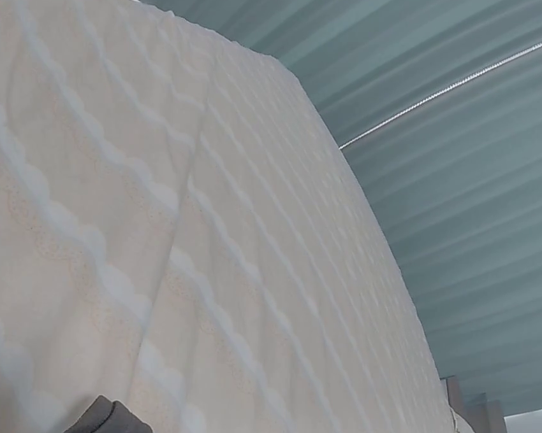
(1) Checking: how far is pixel (237,241) from my camera right now? [centimeters] Return JSON.
Solution: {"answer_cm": 32.5}
(2) Pixel (78,156) — depth? [centimeters] Return JSON.
Solution: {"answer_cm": 21.0}
(3) Which is further off, pixel (414,338) or pixel (465,353)? Return JSON.
Solution: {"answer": "pixel (465,353)"}
(4) what is distance of pixel (319,99) to the camera
[centimeters] Return JSON.
Solution: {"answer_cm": 150.2}
(5) pixel (67,379) vs pixel (389,341), which is further away
Return JSON.
Solution: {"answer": "pixel (389,341)"}
(6) If you stretched a string from pixel (237,241) straight to pixel (389,341), how long would it be? [centimeters] Return JSON.
Solution: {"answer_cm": 53.2}
